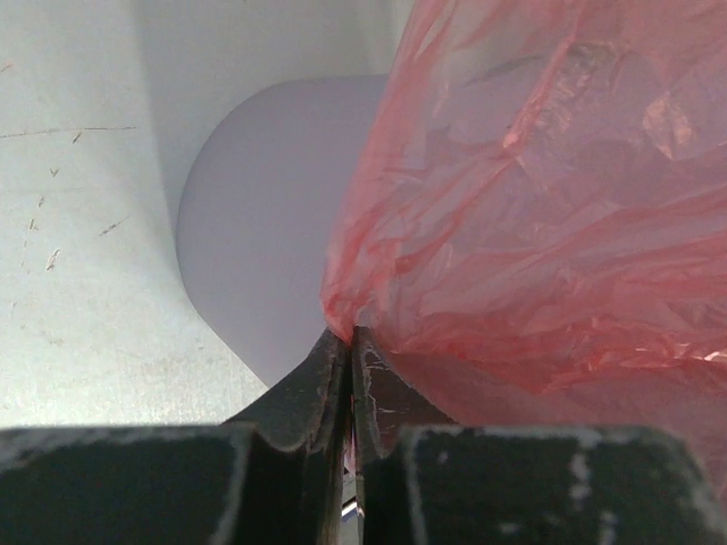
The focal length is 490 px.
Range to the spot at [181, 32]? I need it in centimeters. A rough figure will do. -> It's 24 centimetres away.
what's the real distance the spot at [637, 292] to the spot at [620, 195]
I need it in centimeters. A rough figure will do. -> Roughly 4 centimetres.
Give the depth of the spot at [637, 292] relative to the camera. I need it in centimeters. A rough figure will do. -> Estimated at 17 centimetres.
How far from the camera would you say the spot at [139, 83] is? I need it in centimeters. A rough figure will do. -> It's roughly 24 centimetres from the lens.
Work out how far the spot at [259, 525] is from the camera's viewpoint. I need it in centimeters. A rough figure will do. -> 3 centimetres from the camera.
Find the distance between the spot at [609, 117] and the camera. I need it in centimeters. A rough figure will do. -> That's 18 centimetres.
